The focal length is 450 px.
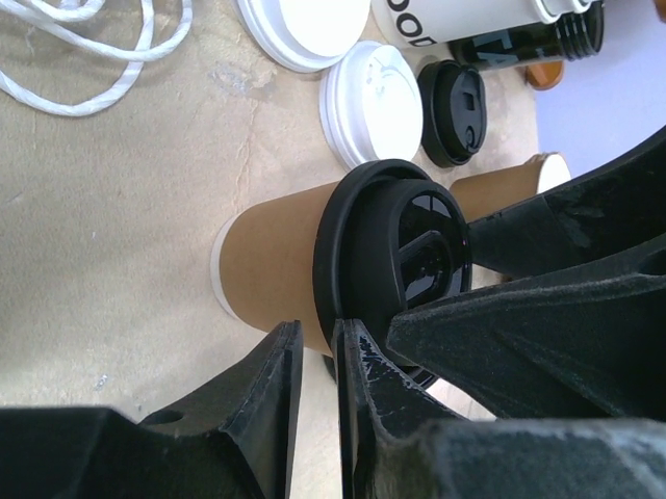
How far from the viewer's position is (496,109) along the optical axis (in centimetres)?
48.6

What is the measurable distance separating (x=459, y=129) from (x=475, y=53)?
0.278ft

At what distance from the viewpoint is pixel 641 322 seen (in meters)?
0.099

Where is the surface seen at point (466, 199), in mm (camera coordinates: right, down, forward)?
(108, -41, 359)

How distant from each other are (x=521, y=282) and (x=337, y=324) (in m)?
0.056

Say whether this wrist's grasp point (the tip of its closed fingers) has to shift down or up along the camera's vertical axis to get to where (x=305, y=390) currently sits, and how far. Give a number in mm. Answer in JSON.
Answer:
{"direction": "down", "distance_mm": 58}

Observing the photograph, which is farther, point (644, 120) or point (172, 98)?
point (644, 120)

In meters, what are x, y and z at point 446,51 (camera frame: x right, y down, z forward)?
(0.102, -0.177, 0.398)

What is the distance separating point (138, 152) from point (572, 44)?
12.93 inches

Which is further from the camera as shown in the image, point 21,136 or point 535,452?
point 21,136

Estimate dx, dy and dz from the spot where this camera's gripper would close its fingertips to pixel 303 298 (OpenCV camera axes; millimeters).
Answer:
(-7, -8, 16)

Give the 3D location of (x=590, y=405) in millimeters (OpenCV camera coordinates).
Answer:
(67, 41, 113)

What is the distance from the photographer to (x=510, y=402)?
0.127 m

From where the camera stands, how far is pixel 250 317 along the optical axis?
206 millimetres

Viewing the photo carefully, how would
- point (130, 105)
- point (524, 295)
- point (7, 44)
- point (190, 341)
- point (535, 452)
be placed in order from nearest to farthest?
point (535, 452) → point (524, 295) → point (7, 44) → point (130, 105) → point (190, 341)

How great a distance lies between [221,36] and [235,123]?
42 millimetres

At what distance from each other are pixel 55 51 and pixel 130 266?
86 mm

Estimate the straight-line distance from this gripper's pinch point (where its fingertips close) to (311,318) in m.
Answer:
0.016

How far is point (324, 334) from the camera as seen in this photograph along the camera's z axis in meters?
0.157

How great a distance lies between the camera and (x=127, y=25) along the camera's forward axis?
19.0cm

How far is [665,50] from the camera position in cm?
50.9

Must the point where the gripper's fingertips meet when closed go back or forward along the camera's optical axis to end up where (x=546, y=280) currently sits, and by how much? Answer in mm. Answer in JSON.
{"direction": "back", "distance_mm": 36}

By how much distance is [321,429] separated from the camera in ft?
0.907

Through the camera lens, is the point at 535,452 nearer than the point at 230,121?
Yes

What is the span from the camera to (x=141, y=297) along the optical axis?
0.636 ft

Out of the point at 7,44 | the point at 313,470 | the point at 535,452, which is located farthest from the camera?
the point at 313,470

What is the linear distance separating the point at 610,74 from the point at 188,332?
23.31 inches
